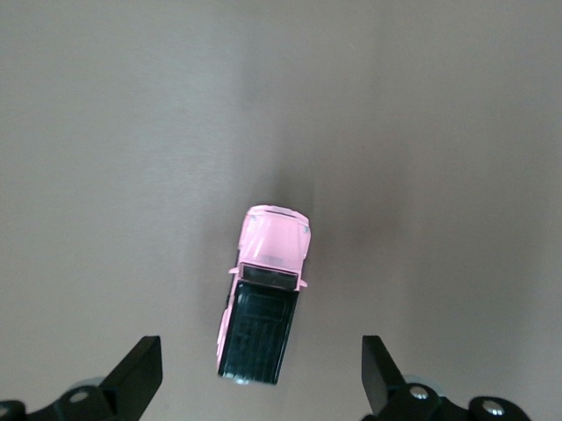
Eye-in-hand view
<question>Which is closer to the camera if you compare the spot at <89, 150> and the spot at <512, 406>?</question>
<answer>the spot at <512, 406></answer>
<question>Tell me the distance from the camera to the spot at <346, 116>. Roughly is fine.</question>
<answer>11 in</answer>
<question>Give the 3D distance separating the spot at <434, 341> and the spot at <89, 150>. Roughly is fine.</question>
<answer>13 in</answer>
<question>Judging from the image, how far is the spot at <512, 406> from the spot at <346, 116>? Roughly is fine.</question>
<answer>9 in</answer>
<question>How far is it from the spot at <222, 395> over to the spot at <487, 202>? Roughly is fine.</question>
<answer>11 in</answer>
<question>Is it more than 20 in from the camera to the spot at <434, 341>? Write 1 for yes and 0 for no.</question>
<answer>0</answer>
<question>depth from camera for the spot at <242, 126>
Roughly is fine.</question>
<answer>10 in</answer>
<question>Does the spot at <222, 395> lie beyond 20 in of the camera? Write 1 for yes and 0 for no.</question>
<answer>0</answer>
